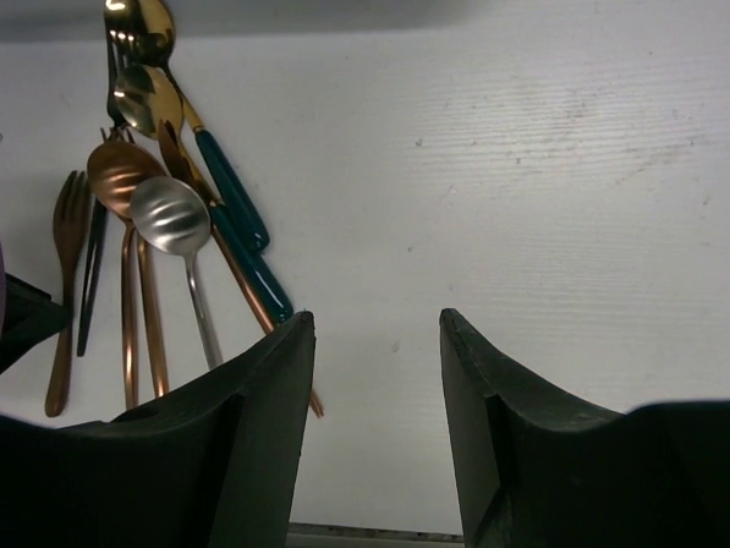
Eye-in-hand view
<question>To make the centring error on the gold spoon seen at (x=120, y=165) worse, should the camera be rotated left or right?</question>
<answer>right</answer>
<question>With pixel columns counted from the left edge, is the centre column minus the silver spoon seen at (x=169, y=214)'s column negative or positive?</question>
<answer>positive</answer>
